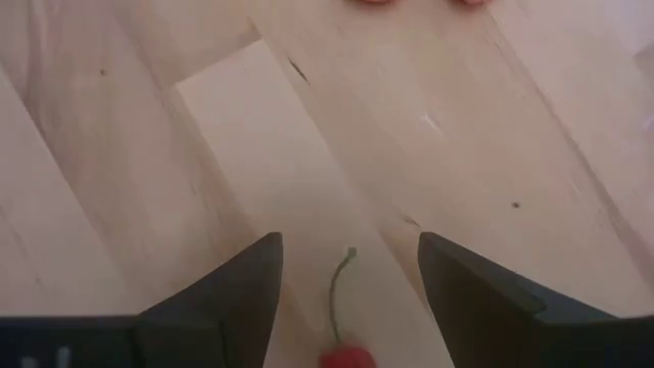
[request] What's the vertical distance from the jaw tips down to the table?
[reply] 1.9 centimeters
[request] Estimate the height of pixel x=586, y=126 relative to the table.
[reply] 0.0 centimeters
